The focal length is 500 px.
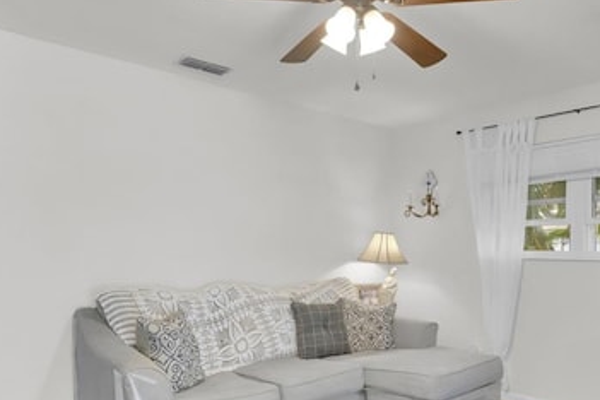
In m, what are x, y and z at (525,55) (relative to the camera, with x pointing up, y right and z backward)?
(0.87, 1.38, -3.03)

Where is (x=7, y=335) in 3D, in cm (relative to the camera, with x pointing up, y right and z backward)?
(-77, -161, -293)

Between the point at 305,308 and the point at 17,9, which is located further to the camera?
the point at 305,308

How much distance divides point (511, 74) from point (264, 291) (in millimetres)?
2296

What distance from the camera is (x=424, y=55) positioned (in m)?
2.33

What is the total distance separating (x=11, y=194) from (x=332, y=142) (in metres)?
2.50

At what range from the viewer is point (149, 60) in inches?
136

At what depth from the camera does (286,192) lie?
423 cm

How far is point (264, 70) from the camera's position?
3.54 m

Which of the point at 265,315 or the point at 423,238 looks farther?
the point at 423,238

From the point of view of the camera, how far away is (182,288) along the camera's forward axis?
3.57 m

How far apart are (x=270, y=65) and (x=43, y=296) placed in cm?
198

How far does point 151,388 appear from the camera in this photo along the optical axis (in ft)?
7.60

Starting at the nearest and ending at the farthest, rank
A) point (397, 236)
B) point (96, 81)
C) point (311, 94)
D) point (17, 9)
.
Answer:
1. point (17, 9)
2. point (96, 81)
3. point (311, 94)
4. point (397, 236)

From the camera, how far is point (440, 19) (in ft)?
8.71

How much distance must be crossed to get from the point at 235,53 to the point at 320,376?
2022 millimetres

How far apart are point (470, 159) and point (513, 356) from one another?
164cm

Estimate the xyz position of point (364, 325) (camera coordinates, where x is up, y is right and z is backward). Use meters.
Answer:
(-0.92, 0.48, -3.53)

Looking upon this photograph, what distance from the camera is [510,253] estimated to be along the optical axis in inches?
146

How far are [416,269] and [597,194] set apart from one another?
172 centimetres

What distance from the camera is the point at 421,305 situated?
4.51 m

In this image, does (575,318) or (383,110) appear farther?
(383,110)

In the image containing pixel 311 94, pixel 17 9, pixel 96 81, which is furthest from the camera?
pixel 311 94
